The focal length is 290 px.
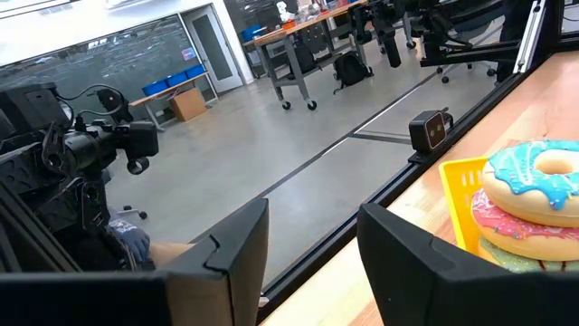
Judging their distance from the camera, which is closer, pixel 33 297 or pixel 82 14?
pixel 33 297

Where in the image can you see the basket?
(460, 196)

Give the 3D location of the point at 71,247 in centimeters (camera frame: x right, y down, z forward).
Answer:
(-27.7, 11.0, 37.0)

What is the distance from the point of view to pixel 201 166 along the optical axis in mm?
3377

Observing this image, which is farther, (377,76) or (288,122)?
(377,76)

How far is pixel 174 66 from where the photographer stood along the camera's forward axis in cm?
531.2

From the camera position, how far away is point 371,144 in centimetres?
240.8

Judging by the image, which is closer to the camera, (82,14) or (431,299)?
(431,299)

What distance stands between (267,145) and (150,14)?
3646mm

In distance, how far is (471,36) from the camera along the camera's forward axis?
274.6cm

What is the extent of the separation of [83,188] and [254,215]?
0.404 metres

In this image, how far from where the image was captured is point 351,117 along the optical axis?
3.098 meters

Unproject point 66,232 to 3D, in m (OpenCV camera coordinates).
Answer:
(-0.278, 0.088, 0.364)

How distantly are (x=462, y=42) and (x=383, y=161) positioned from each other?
1372 mm

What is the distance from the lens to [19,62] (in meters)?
4.121

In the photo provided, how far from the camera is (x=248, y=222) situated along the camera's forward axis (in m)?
0.082

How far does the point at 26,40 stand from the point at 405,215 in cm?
568.1

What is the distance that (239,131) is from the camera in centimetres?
409.2
